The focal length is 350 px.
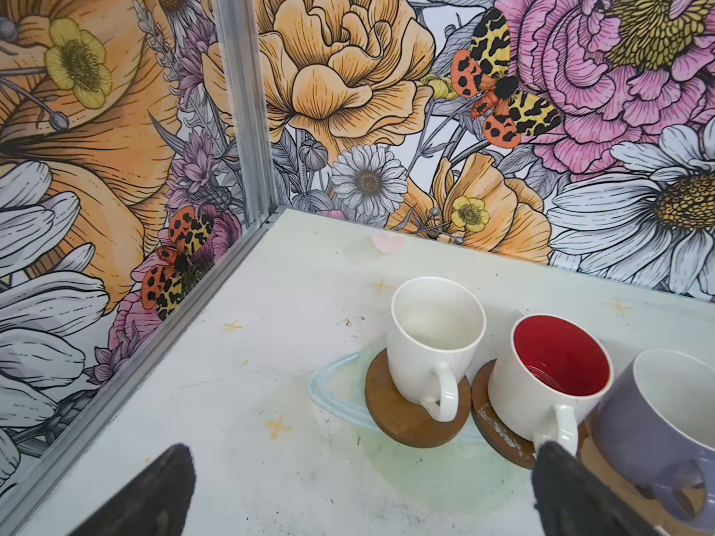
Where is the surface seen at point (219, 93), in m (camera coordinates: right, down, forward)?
(-0.192, -0.229, 0.496)

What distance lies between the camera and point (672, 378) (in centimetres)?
32.1

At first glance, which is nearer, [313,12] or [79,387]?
[79,387]

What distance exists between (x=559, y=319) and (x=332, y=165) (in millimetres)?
400

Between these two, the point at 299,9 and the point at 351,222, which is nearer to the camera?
the point at 299,9

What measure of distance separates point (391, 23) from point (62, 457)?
22.05 inches

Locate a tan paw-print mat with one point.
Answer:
[632,493]

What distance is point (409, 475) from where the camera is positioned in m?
0.312

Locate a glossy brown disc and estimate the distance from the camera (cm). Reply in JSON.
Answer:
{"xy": [398, 408], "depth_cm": 34.5}

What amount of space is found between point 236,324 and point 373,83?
1.154 feet

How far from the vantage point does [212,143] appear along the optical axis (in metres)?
0.504

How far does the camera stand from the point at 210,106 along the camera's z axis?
48.5 cm

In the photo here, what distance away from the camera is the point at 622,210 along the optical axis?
47.5 cm

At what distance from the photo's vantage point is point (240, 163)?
579 mm

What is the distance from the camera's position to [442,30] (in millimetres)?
424

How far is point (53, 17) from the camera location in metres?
0.289

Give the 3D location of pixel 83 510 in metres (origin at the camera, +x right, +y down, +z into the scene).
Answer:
(-0.219, 0.182, 0.287)

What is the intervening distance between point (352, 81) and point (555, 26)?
25.2 centimetres

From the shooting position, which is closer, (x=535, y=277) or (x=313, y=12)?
(x=313, y=12)
